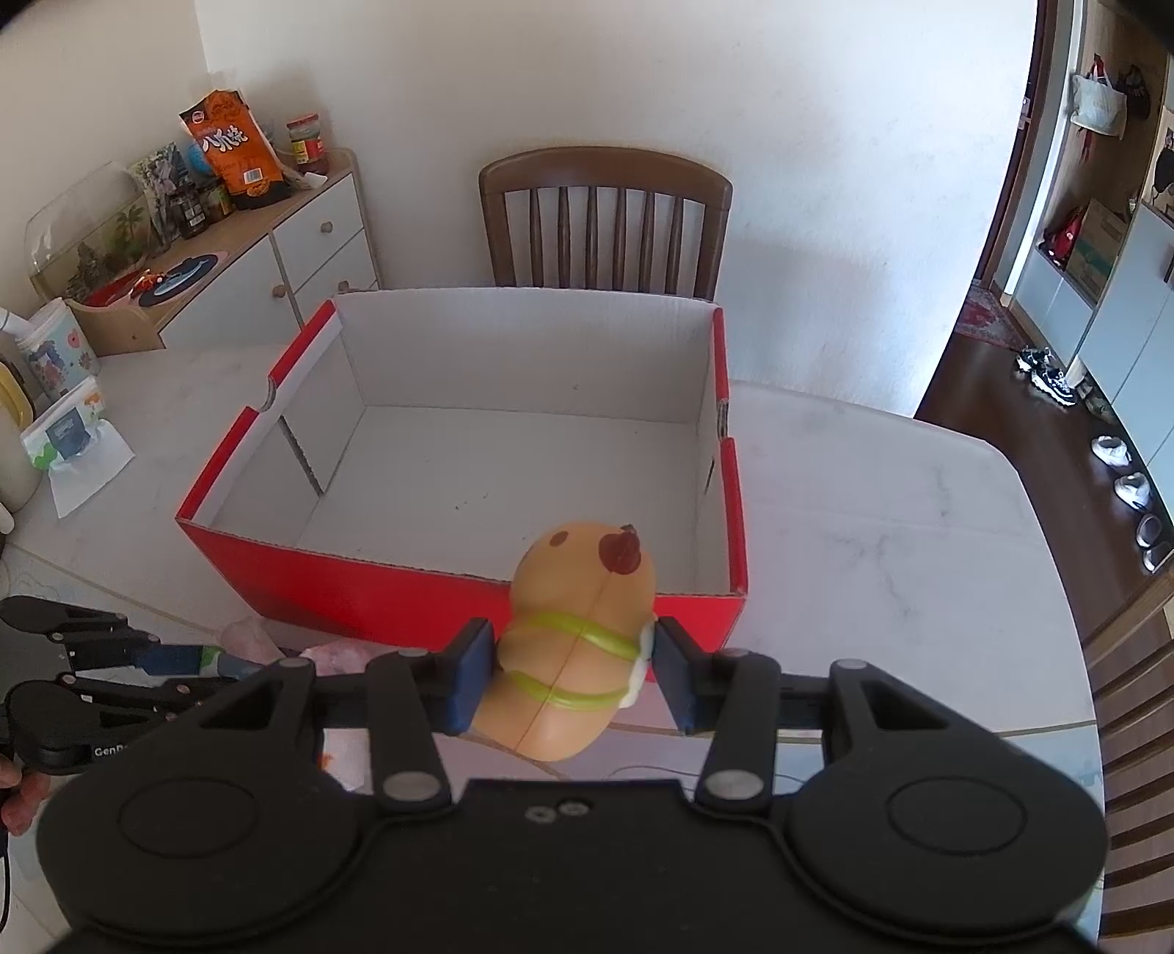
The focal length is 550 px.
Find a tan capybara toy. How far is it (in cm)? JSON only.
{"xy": [577, 641], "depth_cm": 13.0}
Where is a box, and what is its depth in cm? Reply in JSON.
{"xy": [430, 428], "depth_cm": 41.4}
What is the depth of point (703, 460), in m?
0.34
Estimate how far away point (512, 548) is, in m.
0.34
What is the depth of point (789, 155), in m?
0.78
